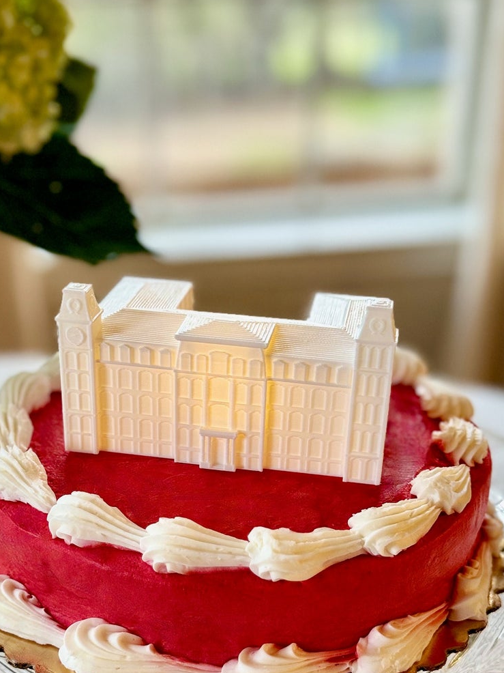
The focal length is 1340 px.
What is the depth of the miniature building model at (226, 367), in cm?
52.6
